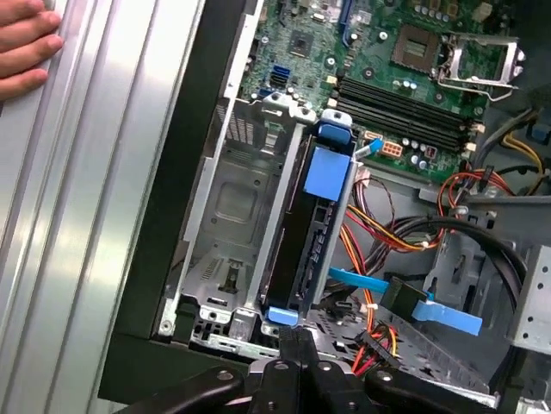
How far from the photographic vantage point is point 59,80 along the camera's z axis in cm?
32.8

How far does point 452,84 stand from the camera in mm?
336

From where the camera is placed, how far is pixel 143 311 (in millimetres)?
169

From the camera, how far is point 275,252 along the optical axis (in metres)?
0.20

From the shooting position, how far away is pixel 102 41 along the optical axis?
1.084ft

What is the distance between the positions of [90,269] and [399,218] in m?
0.30

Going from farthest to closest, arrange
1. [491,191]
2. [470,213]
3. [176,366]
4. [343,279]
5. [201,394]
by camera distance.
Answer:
[470,213]
[491,191]
[343,279]
[176,366]
[201,394]

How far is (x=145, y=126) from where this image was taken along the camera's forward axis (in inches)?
13.26

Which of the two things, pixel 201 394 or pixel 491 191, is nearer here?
pixel 201 394

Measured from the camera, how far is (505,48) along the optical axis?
0.33m

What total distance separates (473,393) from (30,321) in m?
0.38

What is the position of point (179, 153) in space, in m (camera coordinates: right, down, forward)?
(-0.048, -0.028, 0.168)

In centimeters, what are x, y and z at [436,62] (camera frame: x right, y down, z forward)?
(16.0, -14.8, 33.5)

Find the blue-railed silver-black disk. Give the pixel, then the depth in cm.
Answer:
[302, 242], 19.5 cm

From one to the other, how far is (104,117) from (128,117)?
0.076 feet

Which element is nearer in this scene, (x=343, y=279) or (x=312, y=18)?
(x=343, y=279)

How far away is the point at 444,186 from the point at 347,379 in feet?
0.90

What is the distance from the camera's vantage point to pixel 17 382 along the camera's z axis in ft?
1.10
